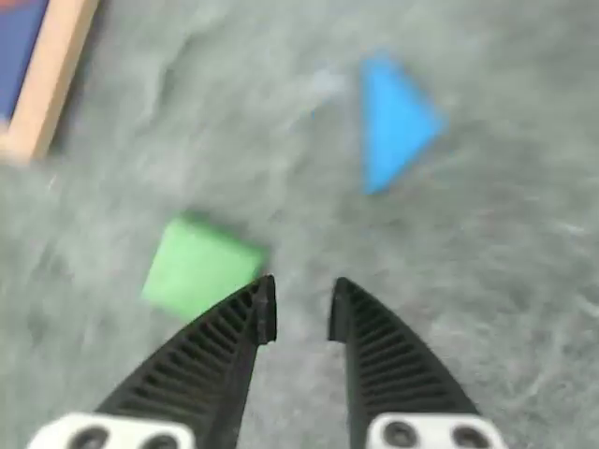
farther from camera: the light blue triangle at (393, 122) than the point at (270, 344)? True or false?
False

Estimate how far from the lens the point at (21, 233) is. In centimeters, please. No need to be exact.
~16 cm

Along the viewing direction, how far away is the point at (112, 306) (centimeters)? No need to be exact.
~17 cm

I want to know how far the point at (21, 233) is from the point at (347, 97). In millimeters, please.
~131 mm

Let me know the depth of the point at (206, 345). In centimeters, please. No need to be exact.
~10 cm

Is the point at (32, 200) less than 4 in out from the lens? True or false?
False

